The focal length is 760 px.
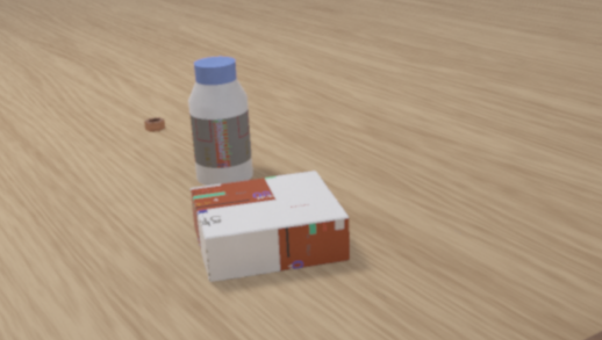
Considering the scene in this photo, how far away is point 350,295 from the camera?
1.362 ft

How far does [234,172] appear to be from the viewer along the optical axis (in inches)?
21.93

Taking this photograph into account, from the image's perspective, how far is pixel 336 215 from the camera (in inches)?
17.35

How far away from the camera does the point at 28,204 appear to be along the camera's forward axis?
543mm

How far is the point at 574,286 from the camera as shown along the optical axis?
416 millimetres

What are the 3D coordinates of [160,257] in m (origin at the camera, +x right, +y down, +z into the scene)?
(-0.087, 0.054, 0.463)

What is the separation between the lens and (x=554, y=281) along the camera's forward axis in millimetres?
421

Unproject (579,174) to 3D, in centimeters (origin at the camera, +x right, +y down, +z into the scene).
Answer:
(19.8, 0.4, 55.3)

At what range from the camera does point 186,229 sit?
0.50 m

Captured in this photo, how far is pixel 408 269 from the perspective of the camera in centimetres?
43.8

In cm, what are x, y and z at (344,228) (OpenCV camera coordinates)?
(2.5, 3.4, 44.1)

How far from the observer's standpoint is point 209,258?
1.398 ft
